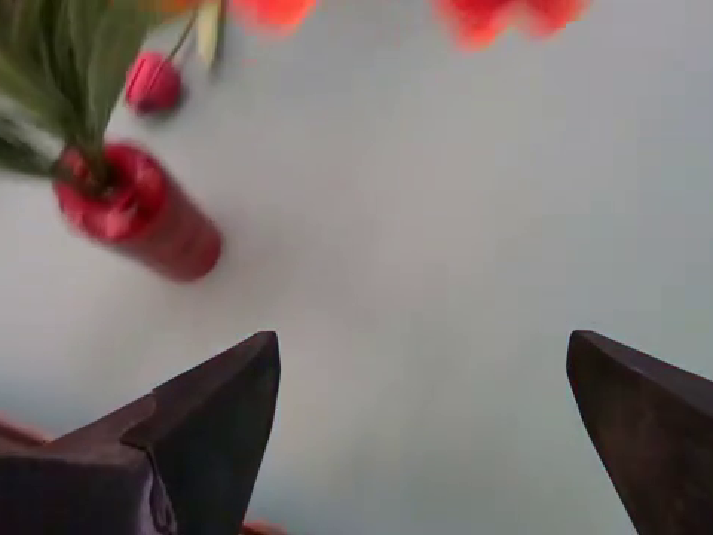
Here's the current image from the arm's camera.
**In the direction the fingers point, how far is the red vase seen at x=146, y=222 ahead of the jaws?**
Looks like 4.6 inches.

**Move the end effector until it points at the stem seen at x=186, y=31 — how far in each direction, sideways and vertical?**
Approximately 6.3 inches left and 4.1 inches up.

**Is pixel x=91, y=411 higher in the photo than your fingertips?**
No.

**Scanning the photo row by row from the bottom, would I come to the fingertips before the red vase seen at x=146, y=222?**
Yes.

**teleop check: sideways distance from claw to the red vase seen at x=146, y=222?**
Approximately 4.7 inches left.

